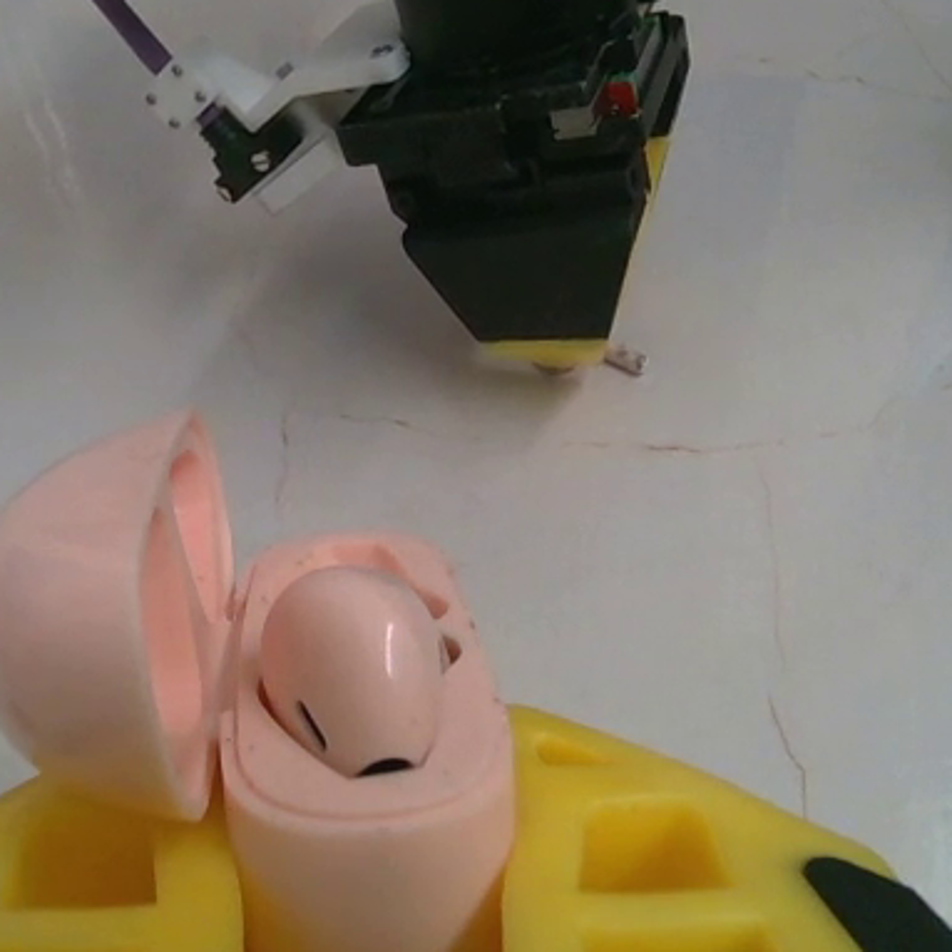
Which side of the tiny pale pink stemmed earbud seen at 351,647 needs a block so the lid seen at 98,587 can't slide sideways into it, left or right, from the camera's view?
left
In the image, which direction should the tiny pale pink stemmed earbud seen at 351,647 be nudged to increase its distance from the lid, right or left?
right
